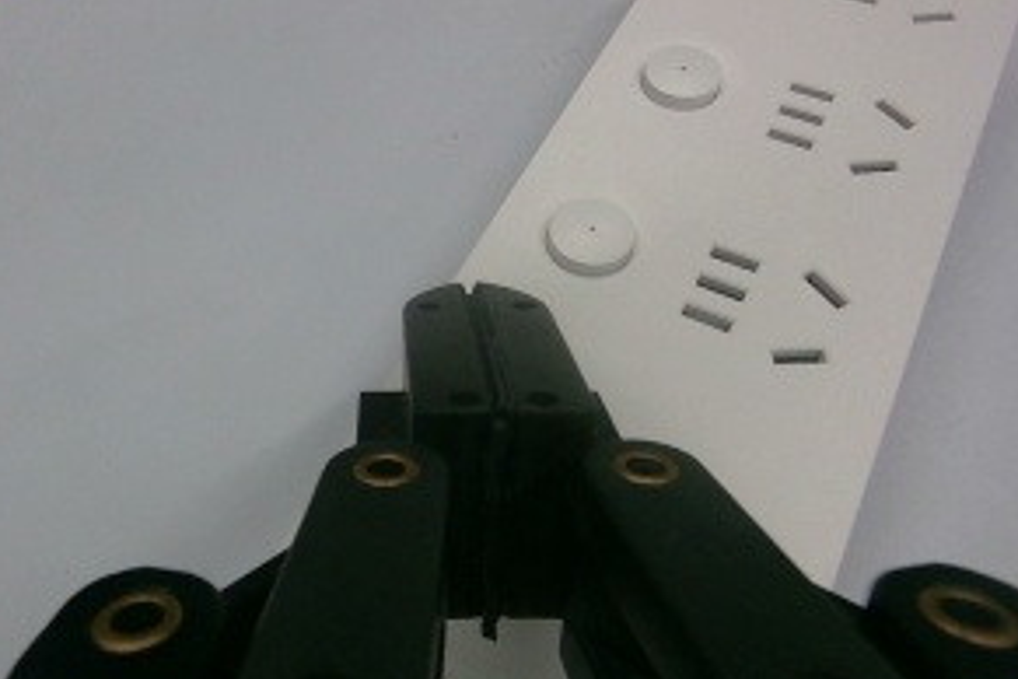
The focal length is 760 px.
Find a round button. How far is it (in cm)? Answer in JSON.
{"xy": [589, 232], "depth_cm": 12.5}
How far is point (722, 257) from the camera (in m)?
0.125
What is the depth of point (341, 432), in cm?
14.8
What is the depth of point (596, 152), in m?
0.136
